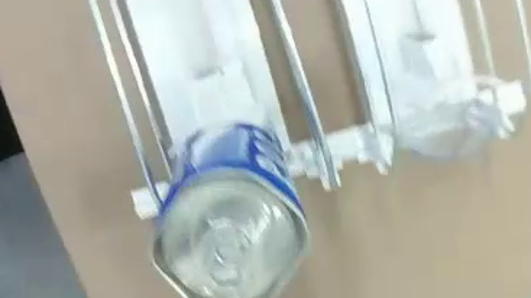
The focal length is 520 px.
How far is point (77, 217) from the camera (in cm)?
32.3
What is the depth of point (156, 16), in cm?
27.6
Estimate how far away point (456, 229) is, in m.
0.32
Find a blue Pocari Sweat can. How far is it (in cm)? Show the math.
Location: (230, 224)
Edges: (166, 196), (307, 240)
Size in pixels = sqrt((307 - 166)**2 + (240 - 196)**2) = 148 px
Real size ~ 4.9 cm
Distance = focal length * real size / size in pixels = 520 * 4.9 / 148 = 17.2 cm
